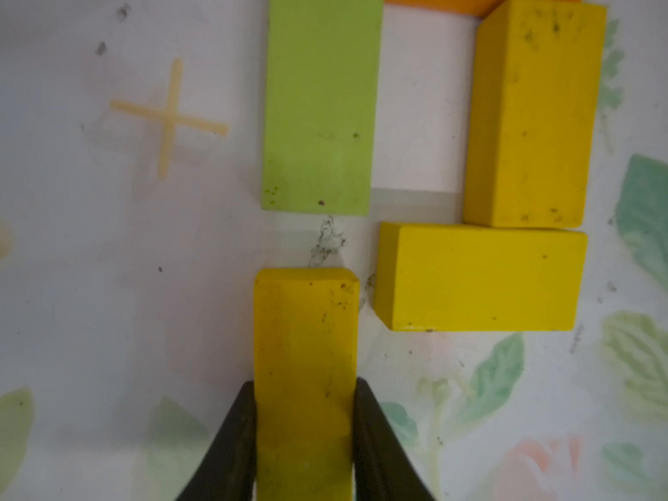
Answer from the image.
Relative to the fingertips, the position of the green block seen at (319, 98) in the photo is higher.
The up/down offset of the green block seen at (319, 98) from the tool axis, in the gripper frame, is 3.3 inches up.
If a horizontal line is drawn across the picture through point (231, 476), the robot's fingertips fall above it.
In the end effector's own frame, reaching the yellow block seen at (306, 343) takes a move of 0.0 inches to the left, 1.1 inches up and 0.2 inches back.
